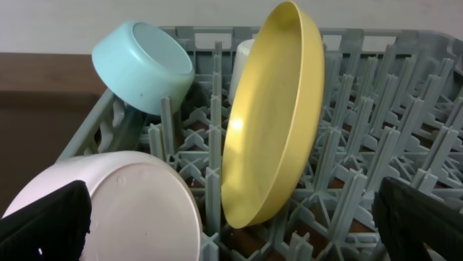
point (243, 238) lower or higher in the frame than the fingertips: lower
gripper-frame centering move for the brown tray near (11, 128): left: 295 millimetres and down: 126 millimetres
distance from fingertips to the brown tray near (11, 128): 415 millimetres
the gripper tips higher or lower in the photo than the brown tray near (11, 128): lower
